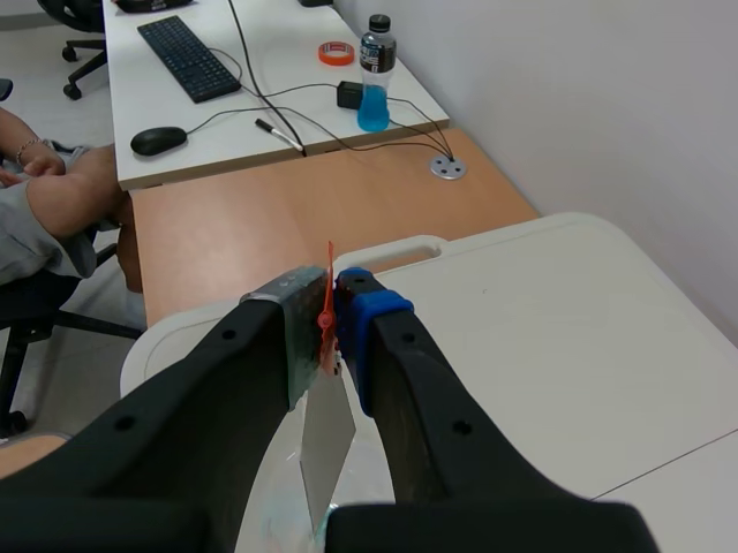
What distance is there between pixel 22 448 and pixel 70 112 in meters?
2.01

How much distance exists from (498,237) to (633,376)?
7.57 inches

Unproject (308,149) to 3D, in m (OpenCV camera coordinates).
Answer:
(-0.136, -0.253, 0.917)

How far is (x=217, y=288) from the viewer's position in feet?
2.31

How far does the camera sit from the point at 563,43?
67.4 cm

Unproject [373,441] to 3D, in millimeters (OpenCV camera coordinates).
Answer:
(-2, 137, 366)

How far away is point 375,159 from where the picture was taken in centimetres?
91.7

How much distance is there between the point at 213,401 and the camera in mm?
76

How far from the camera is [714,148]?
1.717ft

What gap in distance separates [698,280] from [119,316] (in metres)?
1.49

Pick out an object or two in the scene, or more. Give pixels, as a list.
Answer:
- orange handle (329,265)

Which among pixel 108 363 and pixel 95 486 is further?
pixel 108 363

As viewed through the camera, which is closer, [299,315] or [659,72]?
[299,315]

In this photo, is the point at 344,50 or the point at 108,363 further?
the point at 108,363

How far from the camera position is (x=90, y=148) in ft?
3.31

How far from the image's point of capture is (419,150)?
0.94 m

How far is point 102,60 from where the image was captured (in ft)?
7.10

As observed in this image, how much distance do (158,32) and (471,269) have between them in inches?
43.58
